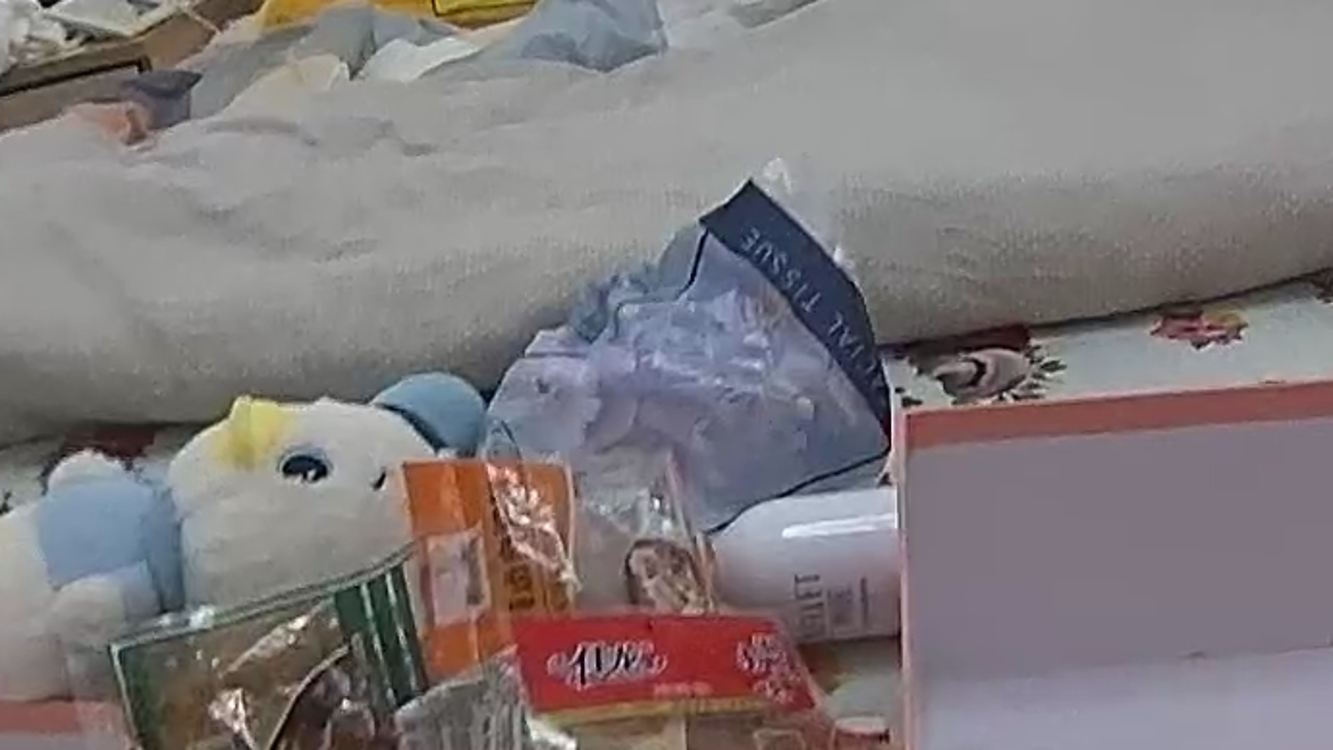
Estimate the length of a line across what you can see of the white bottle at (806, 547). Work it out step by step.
Physical span: about 5.8 cm
Opposite edges: (801, 495), (815, 643)
Span in pixels = sqrt((815 - 801)^2 + (643 - 495)^2) = 149 px
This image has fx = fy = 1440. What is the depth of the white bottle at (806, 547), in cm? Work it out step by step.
Depth = focal length * physical span / span in pixels = 1440 * 5.8 / 149 = 56.1 cm
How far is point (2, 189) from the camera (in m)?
0.916
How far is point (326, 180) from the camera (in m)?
0.917
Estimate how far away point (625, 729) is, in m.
0.467
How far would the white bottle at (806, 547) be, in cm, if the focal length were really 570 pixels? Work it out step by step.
Depth = focal length * physical span / span in pixels = 570 * 5.8 / 149 = 22.2 cm
